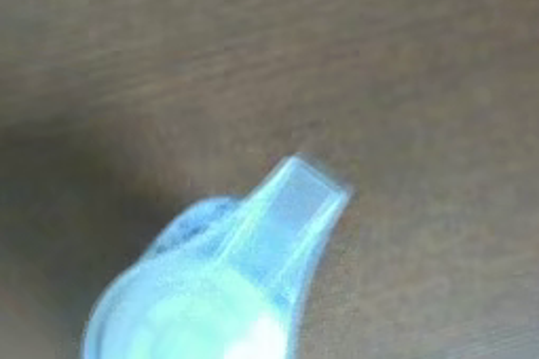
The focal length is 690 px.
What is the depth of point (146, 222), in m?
0.287
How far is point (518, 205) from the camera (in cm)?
29.0
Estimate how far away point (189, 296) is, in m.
0.117
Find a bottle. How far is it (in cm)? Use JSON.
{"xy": [193, 326], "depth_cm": 11.5}
